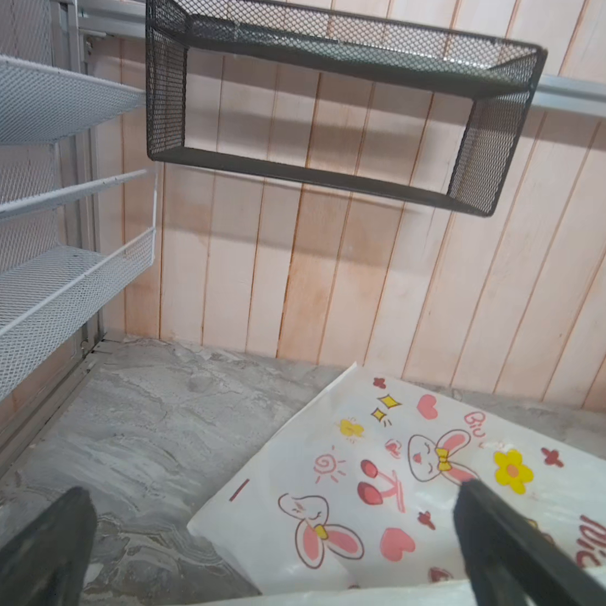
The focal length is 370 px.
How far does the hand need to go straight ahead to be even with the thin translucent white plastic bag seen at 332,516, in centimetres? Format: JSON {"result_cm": 14.1}
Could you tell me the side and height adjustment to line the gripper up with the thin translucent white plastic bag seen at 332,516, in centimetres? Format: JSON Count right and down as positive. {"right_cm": 4.8, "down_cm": 22.5}
